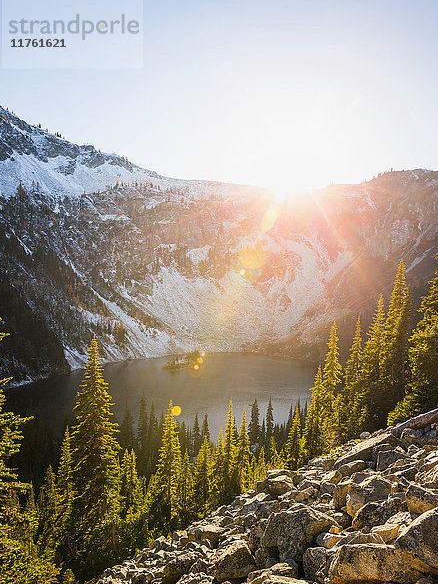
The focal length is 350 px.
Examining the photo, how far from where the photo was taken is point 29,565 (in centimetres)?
1438

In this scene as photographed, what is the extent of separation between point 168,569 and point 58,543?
20.6 m

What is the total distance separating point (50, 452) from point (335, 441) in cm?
4697

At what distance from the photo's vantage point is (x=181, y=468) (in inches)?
1475

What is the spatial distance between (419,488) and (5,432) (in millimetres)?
14295

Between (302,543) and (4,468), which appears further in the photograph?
(4,468)

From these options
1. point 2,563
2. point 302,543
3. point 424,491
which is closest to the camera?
point 424,491

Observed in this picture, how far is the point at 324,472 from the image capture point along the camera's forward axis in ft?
48.5

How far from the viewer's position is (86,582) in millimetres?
19931

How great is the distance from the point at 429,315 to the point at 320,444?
17215 millimetres

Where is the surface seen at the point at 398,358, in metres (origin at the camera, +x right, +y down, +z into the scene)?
(17.07, 6.39, 33.10)

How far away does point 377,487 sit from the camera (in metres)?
8.60

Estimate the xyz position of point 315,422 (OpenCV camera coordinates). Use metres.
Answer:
(10.36, 14.10, 37.26)

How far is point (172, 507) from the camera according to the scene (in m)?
34.2

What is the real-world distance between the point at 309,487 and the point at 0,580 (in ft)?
37.2

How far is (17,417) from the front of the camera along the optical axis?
13783mm

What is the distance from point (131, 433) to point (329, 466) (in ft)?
180

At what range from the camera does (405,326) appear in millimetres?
33571

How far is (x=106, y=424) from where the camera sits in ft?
75.1

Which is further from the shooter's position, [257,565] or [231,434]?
[231,434]

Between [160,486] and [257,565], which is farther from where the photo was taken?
[160,486]

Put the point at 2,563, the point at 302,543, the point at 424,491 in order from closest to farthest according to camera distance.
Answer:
the point at 424,491 → the point at 302,543 → the point at 2,563

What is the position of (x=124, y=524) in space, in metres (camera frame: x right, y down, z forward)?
(-8.55, 21.09, 31.16)
